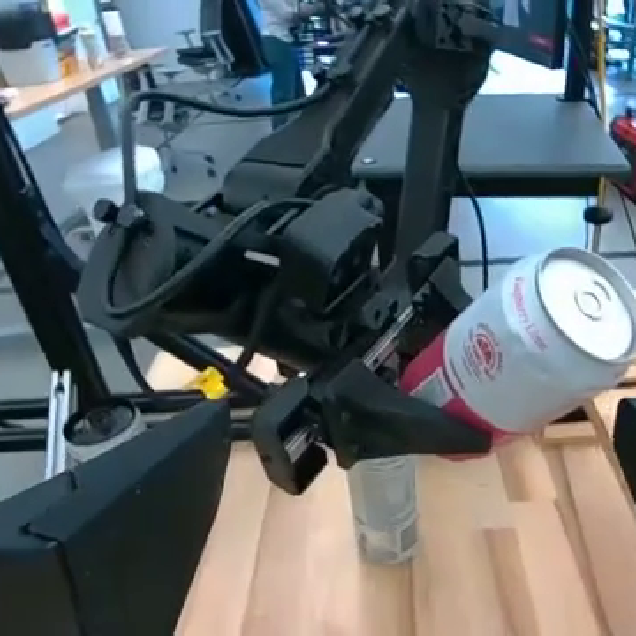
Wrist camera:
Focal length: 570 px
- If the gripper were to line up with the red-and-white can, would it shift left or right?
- right
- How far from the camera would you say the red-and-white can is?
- 22.3 cm
